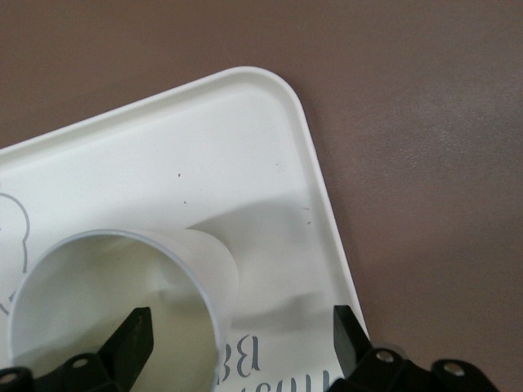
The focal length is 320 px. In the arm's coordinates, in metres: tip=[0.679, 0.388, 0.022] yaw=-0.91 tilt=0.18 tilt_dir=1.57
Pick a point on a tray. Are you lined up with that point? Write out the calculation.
Tray: pixel (211, 155)
Where the gripper would land: (242, 312)
Gap right in the picture ≈ -0.021 m
Gap up in the picture ≈ 0.084 m
Picture right, in the arm's axes = (cos(yaw), sin(yaw)) = (cos(-0.91), sin(-0.91)) = (0.614, -0.790)
Picture up, in the arm's axes = (-sin(yaw), cos(yaw)) = (0.790, 0.614)
Move = gap right · picture right + gap up · picture up = -0.021 · (0.614, -0.790) + 0.084 · (0.790, 0.614) = (0.053, 0.068) m
New position = tip + move = (0.679, 0.388) + (0.053, 0.068) = (0.732, 0.456) m
Distance to move = √(0.053² + 0.068²) = 0.086 m
Lined up (within 0.02 m)? 0.086 ≥ 0.02, so no
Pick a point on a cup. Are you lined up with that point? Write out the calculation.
Cup: pixel (100, 273)
Where the gripper would land: (242, 312)
Gap right in the picture ≈ -0.064 m
Gap up in the picture ≈ 0.024 m
Picture right, in the arm's axes = (cos(yaw), sin(yaw)) = (cos(-0.91), sin(-0.91)) = (0.614, -0.790)
Picture up, in the arm's axes = (-sin(yaw), cos(yaw)) = (0.790, 0.614)
Move = gap right · picture right + gap up · picture up = -0.064 · (0.614, -0.790) + 0.024 · (0.790, 0.614) = (-0.020, 0.065) m
New position = tip + move = (0.679, 0.388) + (-0.020, 0.065) = (0.659, 0.453) m
Distance to move = √((-0.020)² + 0.065²) = 0.068 m
Lined up (within 0.02 m)? 0.068 ≥ 0.02, so no
